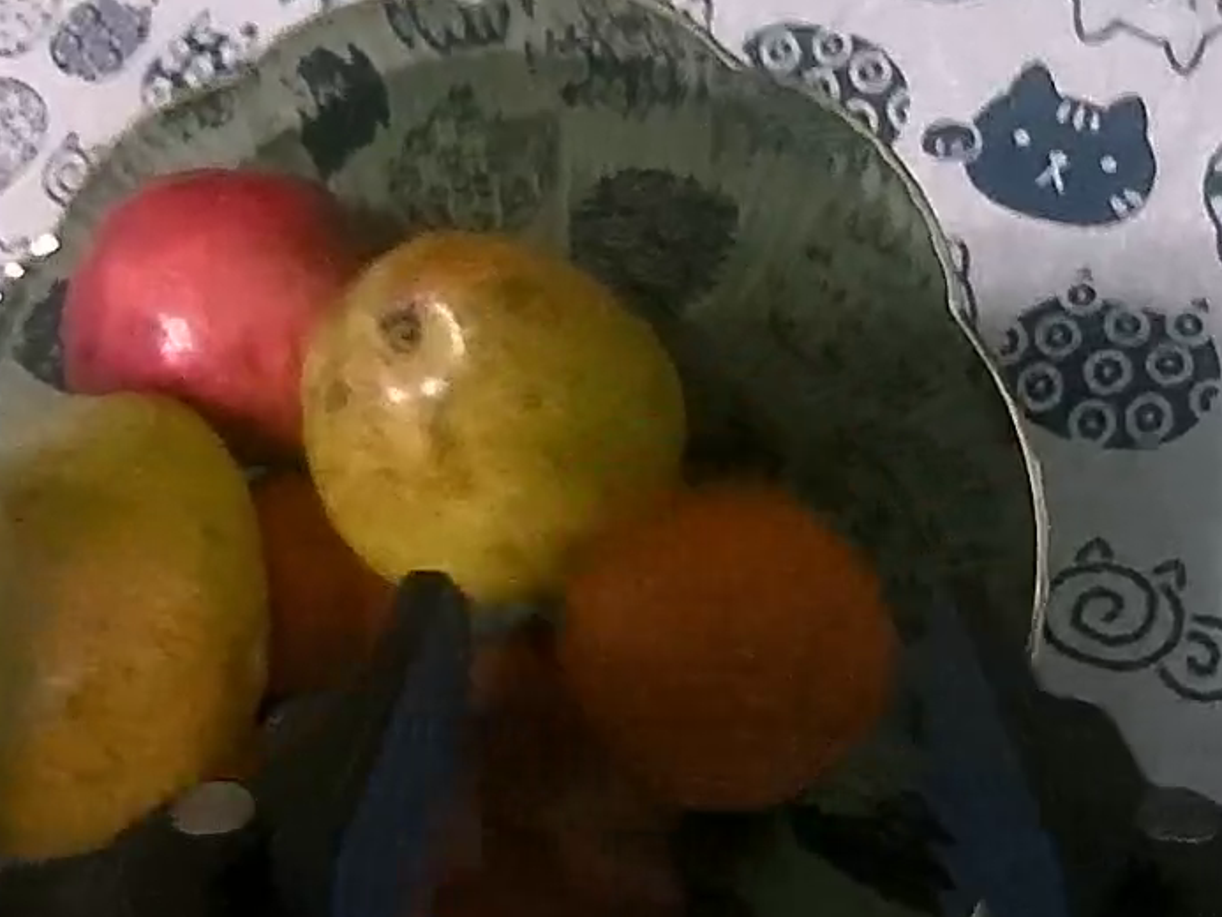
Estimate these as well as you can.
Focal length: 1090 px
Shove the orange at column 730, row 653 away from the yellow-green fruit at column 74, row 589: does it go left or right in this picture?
Right

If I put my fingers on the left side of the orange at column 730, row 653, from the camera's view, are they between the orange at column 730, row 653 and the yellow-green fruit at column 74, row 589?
Yes

